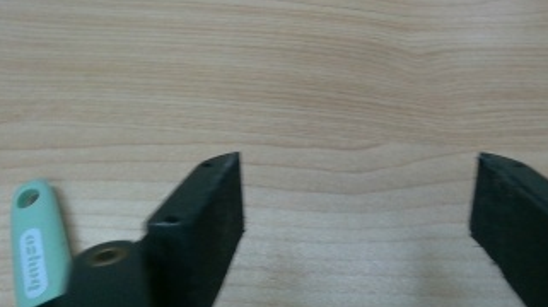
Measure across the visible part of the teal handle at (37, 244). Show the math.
Physical span ~ 1.8 cm
Edge pixels: (12, 246), (66, 243)
Span in the image = sqrt((66 - 12)**2 + (246 - 243)**2) = 54 px
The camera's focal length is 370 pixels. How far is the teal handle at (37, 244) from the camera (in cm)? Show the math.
Depth = focal length * physical span / span in the image = 370 * 1.8 / 54 = 12.3 cm
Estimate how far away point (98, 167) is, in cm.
14.8
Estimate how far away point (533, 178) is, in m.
0.08
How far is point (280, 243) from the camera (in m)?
0.13
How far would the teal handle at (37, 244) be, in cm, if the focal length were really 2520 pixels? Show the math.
Depth = focal length * physical span / span in the image = 2520 * 1.8 / 54 = 84.0 cm
